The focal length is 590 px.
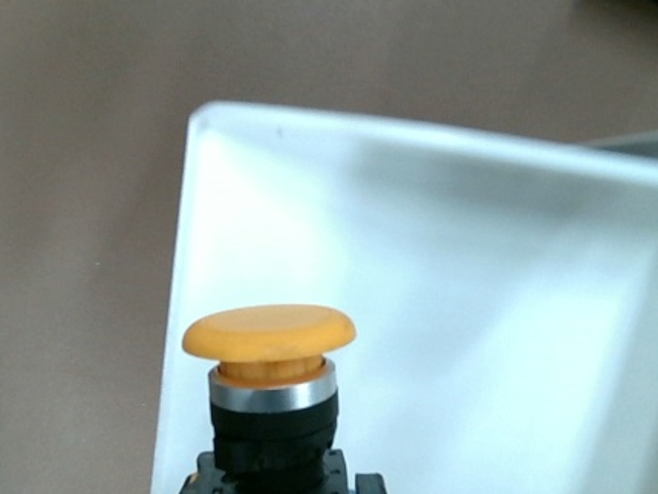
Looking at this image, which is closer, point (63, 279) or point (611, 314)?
point (611, 314)

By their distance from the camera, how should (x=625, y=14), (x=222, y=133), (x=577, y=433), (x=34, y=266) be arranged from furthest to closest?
(x=34, y=266), (x=625, y=14), (x=577, y=433), (x=222, y=133)

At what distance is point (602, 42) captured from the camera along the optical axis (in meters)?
0.415

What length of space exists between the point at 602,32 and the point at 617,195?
0.253 metres

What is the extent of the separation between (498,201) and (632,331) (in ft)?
0.249

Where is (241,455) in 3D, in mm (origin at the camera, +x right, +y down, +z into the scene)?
(-19, 45, 126)

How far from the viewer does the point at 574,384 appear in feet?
0.767

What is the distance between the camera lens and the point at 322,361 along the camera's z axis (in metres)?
0.134

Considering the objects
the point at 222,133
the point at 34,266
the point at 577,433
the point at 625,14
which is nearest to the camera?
the point at 222,133

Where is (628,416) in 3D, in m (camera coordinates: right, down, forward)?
(0.120, 0.068, 0.233)

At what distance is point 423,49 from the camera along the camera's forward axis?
0.417m

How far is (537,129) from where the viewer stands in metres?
0.425

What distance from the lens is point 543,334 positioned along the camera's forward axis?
0.229m

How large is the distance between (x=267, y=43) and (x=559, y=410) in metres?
0.305

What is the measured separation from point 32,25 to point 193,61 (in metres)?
0.112

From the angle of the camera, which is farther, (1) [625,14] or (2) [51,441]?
(2) [51,441]

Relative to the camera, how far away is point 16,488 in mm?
471

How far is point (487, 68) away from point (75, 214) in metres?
0.312

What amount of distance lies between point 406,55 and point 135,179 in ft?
0.691

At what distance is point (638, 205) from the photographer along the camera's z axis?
0.212 m

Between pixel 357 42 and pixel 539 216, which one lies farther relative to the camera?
pixel 357 42

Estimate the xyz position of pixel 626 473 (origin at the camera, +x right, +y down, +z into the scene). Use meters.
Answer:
(0.122, 0.093, 0.236)

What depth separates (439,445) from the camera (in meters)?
0.242
